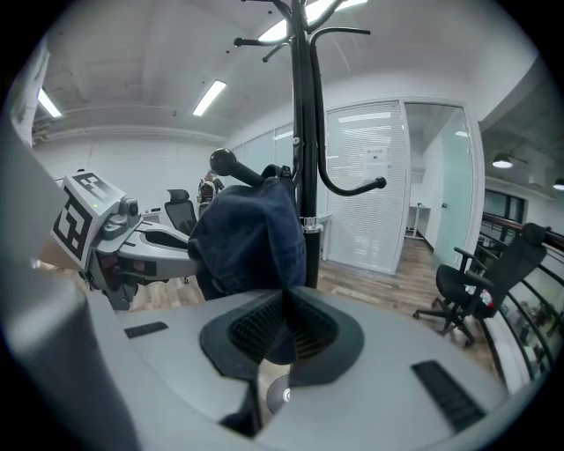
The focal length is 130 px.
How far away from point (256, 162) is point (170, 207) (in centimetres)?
218.1

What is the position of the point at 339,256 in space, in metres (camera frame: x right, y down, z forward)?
(0.914, 0.559, 2.046)

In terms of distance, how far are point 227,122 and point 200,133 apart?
0.880 m

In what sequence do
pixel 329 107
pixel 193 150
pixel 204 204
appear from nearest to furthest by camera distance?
pixel 329 107, pixel 204 204, pixel 193 150

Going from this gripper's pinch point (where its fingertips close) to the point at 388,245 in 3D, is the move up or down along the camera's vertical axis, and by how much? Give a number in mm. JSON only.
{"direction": "down", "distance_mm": 256}

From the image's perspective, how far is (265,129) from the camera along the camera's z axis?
257.0cm

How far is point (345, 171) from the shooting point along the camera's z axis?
1743 millimetres

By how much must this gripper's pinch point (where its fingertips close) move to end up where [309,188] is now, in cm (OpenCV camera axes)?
(4.5, -10.4, 8.3)

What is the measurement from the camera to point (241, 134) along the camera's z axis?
10.358 feet

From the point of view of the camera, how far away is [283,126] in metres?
2.262

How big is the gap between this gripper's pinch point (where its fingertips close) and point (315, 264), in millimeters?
122

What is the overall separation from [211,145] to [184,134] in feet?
3.021

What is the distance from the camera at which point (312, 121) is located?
16.6 centimetres

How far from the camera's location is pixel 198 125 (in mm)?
2987

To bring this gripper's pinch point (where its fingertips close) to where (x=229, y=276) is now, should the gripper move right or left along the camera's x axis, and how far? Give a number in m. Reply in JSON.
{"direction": "left", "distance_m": 0.046}

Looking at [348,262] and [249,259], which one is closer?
[249,259]

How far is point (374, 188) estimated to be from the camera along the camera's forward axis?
0.202 m

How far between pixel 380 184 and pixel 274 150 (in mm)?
2743

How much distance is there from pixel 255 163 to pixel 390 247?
3.116 m

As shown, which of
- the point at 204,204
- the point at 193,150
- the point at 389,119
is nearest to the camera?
the point at 389,119

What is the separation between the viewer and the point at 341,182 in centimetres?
181.1

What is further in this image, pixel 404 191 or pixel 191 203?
pixel 191 203

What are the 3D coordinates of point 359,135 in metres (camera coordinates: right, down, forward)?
(1.044, -1.205, 1.483)

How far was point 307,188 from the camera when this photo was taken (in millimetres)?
190

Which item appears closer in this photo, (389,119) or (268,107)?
(389,119)

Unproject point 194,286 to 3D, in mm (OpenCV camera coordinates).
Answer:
(-1157, 828, 1425)

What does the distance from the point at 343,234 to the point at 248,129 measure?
3.299 m
